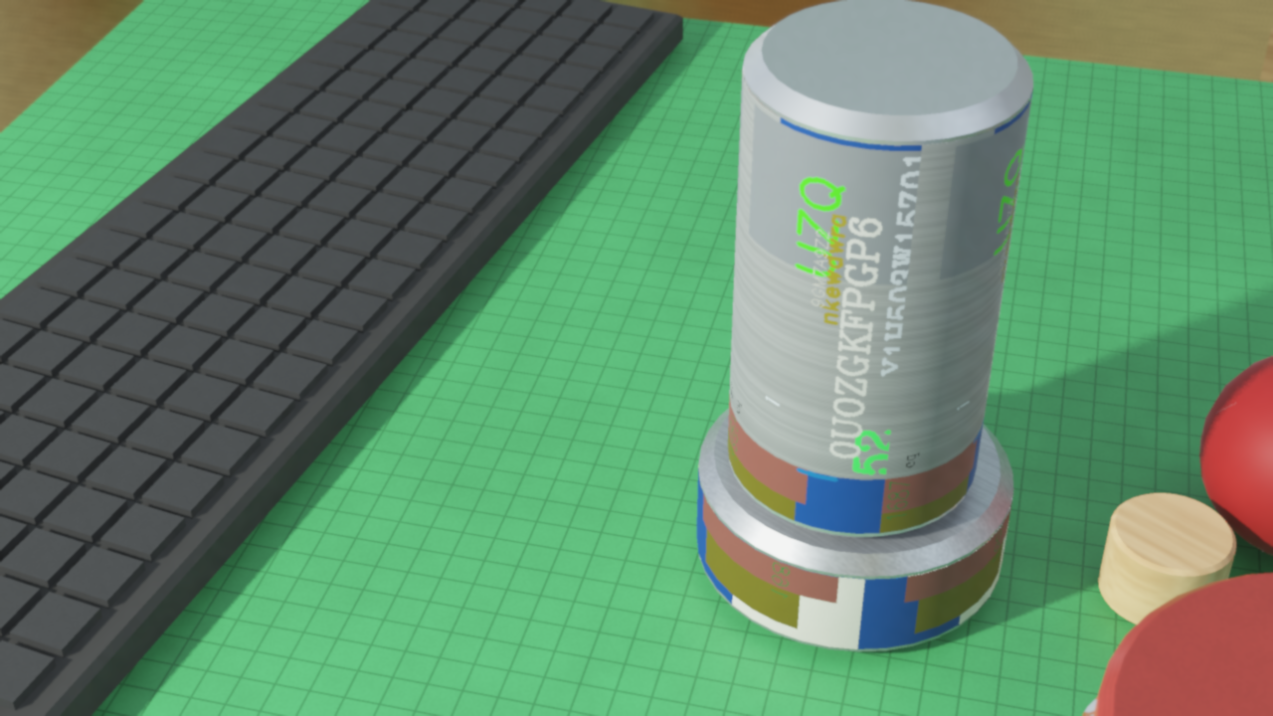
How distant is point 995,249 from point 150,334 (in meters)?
0.277

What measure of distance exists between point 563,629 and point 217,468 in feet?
0.367

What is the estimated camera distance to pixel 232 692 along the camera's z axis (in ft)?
1.502

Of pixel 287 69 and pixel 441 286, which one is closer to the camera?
pixel 441 286

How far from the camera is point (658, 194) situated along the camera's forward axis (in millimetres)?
656

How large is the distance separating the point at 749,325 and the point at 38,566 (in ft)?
0.658

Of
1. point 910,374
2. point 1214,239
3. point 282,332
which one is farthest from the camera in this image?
point 1214,239

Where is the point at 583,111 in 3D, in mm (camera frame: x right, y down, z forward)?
(-20, -94, 677)

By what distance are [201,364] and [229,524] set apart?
0.075 m

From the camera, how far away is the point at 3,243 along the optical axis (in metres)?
0.629

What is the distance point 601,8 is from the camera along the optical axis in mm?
743

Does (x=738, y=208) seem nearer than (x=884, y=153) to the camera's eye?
No

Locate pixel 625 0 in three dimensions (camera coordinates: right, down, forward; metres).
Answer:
(-0.018, -0.550, 2.728)

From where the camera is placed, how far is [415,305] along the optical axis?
57.4 centimetres

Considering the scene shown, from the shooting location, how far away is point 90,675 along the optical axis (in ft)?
1.461

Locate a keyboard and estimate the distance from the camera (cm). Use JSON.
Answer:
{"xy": [268, 306], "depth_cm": 57.1}

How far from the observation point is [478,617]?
480 mm

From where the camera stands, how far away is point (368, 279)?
0.580 metres
